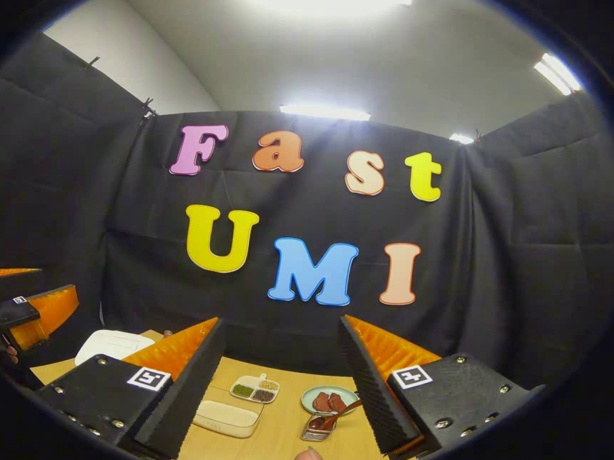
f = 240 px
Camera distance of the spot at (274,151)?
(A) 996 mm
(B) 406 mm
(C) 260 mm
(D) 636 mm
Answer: A
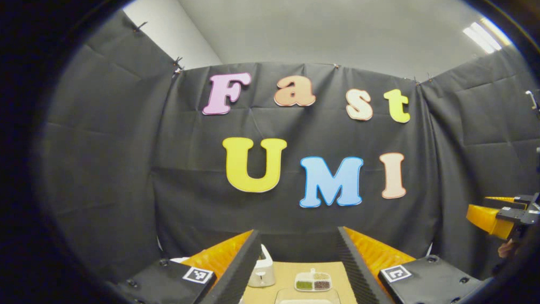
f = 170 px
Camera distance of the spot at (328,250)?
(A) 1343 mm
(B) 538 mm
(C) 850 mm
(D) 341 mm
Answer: C
